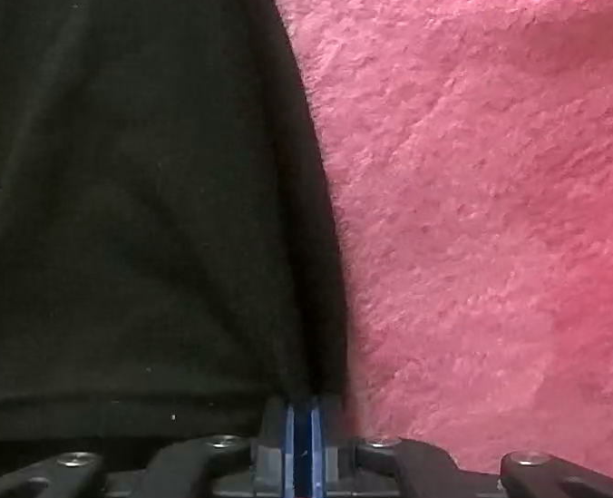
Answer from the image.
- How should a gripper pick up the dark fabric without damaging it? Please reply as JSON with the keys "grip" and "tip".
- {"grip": "gentle pinch on an edge or fold", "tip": "lift slowly so the fabric doesn't snag or stretch"}
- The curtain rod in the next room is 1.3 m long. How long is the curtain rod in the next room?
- The curtain rod in the next room is 1.3 m long.
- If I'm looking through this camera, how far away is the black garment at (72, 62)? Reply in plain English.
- The camera is separated from the black garment at (72, 62) by 19.9 cm.
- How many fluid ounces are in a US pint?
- 16 US fluid ounces
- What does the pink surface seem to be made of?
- It seems to be made of a soft, fuzzy fabric, like plush or fleece.
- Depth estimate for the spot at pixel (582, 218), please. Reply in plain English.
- From where the picture was taken, the spot at pixel (582, 218) is about 14.7 cm away.
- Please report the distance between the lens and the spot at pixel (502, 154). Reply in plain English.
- The spot at pixel (502, 154) appears at a camera distance of 15.6 cm.
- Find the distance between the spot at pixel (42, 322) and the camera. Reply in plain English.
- Along the camera's viewing axis, the spot at pixel (42, 322) is 19.9 cm out.
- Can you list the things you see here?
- I can see a black piece of fabric, a fuzzy pink surface, and a gripper with blue-lined fingers at the bottom edge.
